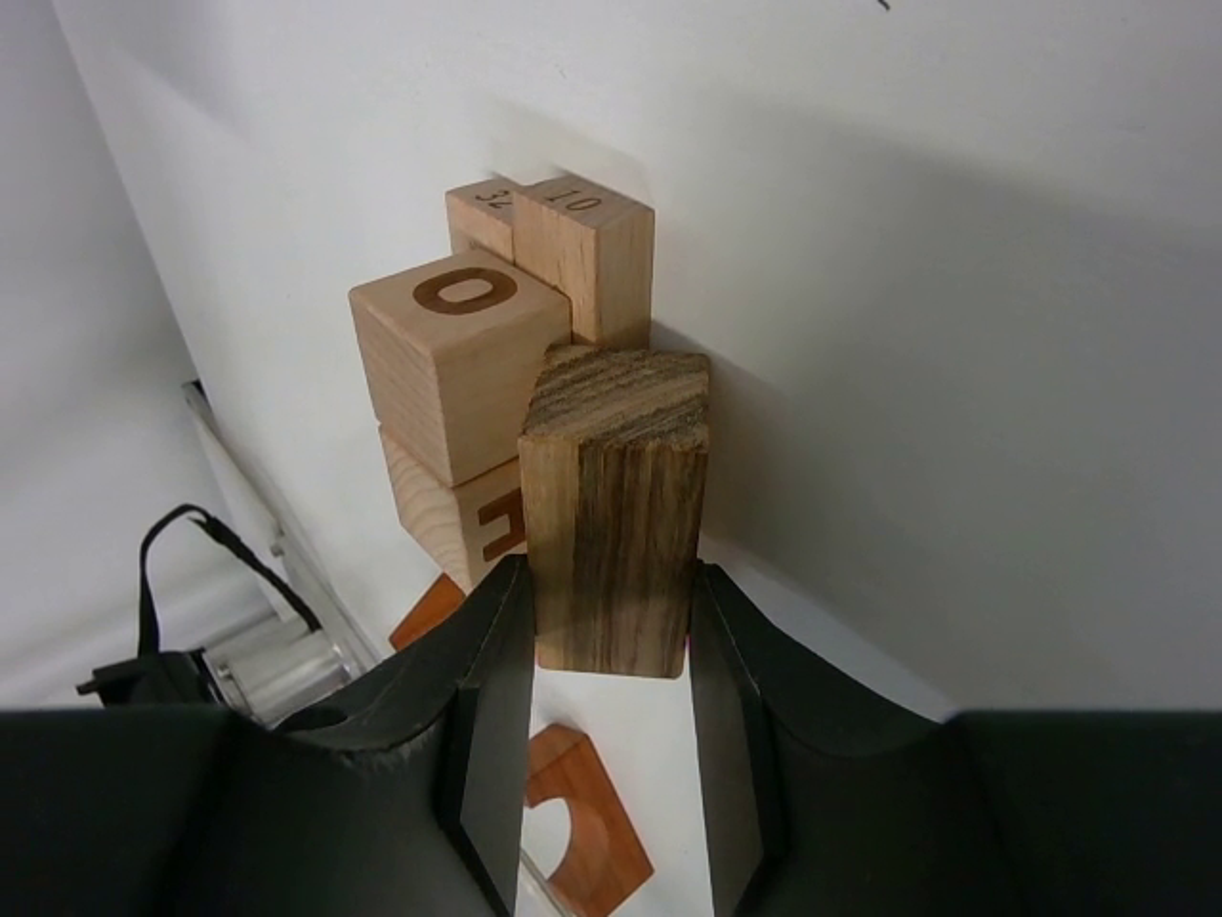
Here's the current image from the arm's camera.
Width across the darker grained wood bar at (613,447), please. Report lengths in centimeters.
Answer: Roughly 3.0 centimeters.
